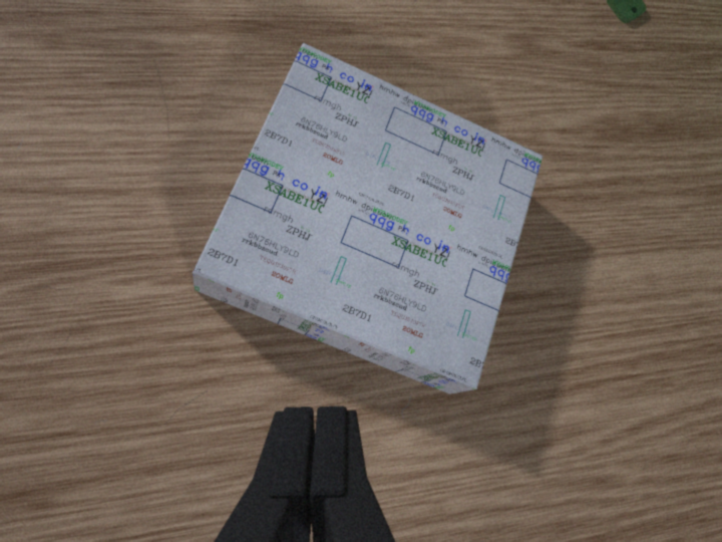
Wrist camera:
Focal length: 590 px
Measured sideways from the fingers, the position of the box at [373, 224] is 17 mm right.
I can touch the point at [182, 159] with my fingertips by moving 60 mm left, 36 mm up and 127 mm forward.
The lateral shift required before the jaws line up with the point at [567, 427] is 99 mm right.
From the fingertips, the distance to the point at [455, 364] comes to 88 mm.
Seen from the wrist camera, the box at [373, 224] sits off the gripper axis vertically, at 18 mm up.
